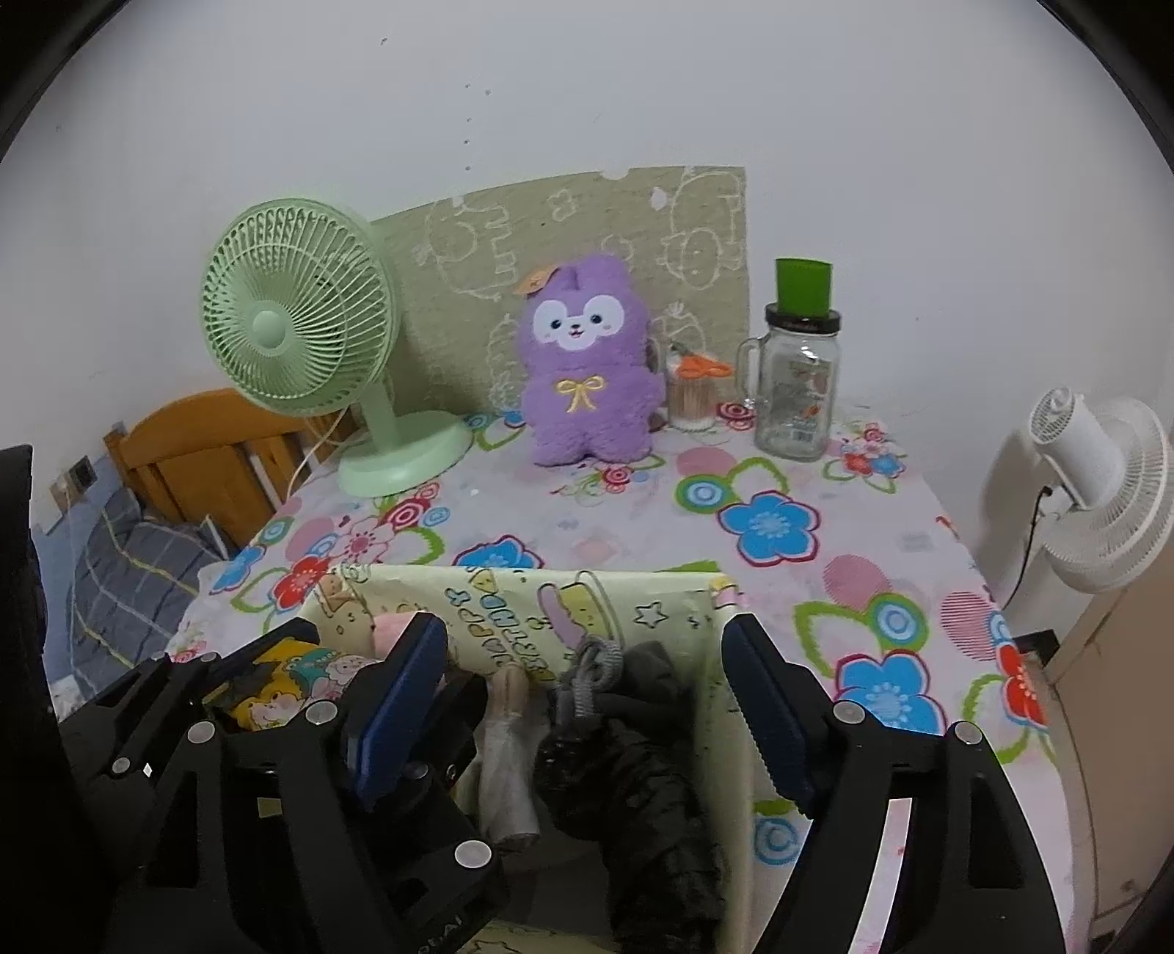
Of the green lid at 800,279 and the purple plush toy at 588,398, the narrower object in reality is the green lid.
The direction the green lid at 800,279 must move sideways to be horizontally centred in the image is left.
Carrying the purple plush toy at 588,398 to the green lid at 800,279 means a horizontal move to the right in the frame.
